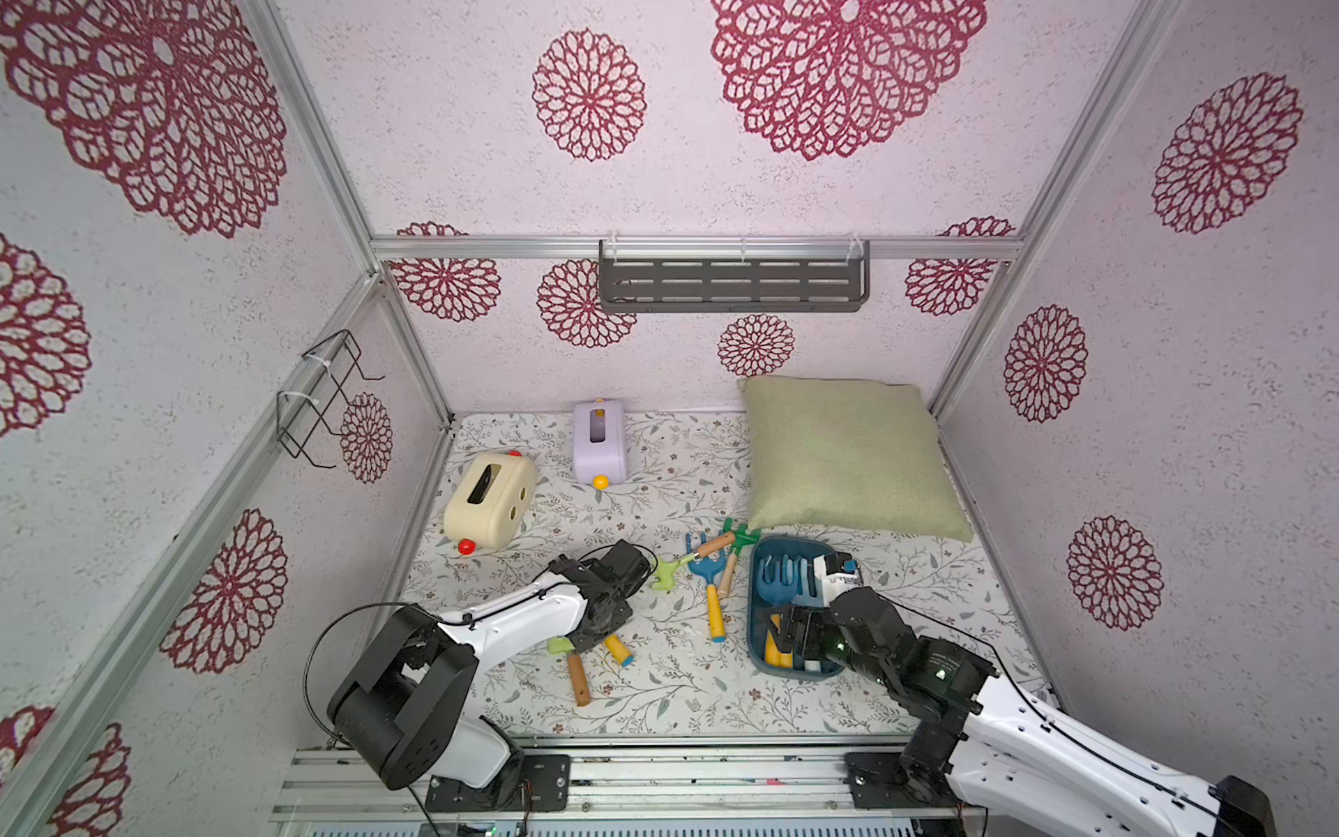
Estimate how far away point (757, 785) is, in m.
0.764
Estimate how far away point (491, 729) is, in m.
0.667
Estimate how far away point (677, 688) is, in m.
0.847
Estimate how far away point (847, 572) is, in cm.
70.6
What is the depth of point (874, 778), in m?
0.750
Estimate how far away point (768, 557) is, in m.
0.980
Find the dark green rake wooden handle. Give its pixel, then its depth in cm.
(743, 537), 101.8 cm
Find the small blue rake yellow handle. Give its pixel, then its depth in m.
(710, 567), 0.982 m
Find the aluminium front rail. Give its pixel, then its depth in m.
(598, 782), 0.769 m
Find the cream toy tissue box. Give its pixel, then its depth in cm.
(489, 496), 96.5 cm
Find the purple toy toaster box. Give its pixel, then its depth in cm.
(600, 450), 105.0 cm
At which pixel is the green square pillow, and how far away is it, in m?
(837, 455), 0.996 m
